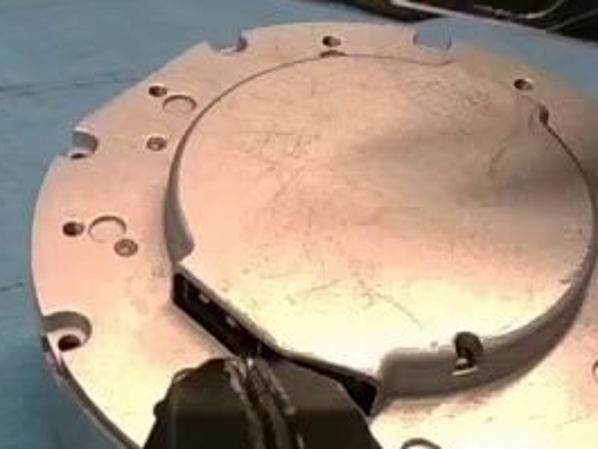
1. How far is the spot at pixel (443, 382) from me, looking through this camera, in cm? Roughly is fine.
11 centimetres
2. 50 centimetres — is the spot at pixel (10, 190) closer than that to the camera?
yes
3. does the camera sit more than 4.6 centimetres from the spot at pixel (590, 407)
yes
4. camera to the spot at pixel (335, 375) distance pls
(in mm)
108 millimetres
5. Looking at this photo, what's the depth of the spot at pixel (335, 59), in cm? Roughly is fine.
16 centimetres
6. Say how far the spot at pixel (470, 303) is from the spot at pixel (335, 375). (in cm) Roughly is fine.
2 centimetres
